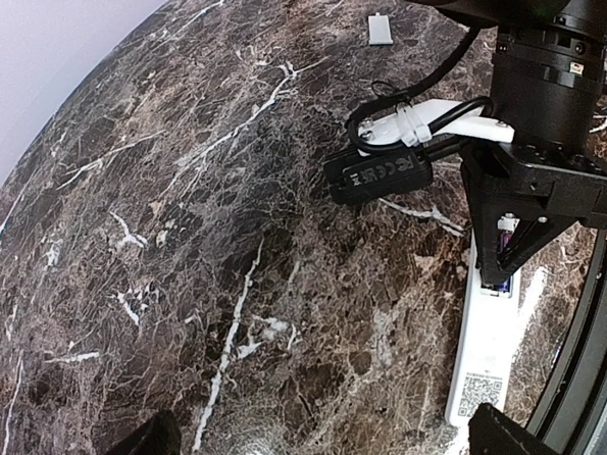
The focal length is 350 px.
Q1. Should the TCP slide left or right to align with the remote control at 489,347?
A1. right

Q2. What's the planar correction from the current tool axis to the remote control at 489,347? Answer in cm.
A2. 10.6 right, then 5.2 down

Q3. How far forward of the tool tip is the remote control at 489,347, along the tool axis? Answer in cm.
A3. 9.3

